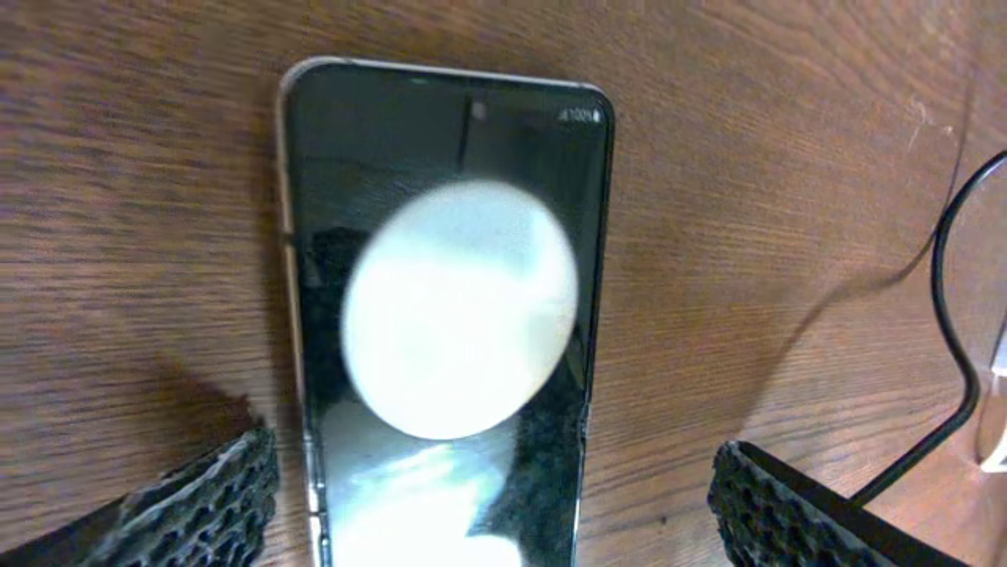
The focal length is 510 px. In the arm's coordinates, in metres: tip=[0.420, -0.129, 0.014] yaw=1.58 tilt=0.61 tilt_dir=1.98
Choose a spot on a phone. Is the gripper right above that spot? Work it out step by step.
Phone: pixel (394, 128)
Spot straight below the gripper: (449, 420)
Error right in the image ≈ -0.011 m
Error up in the image ≈ 0.061 m
Image right, in the arm's axes = (cos(yaw), sin(yaw)) = (cos(1.58), sin(1.58)) = (-0.009, 1.000)
Image up, in the arm's axes = (-sin(yaw), cos(yaw)) = (-1.000, -0.009)
Move = error right * image right + error up * image up = -0.011 * (-0.009, 1.000) + 0.061 * (-1.000, -0.009) = (-0.061, -0.012) m
New position = tip + move = (0.420, -0.129) + (-0.061, -0.012) = (0.359, -0.141) m
Length of the move = sqrt((-0.061)^2 + (-0.012)^2) = 0.062 m
Lined up (within 0.02 m)? 0.062 >= 0.02, so no
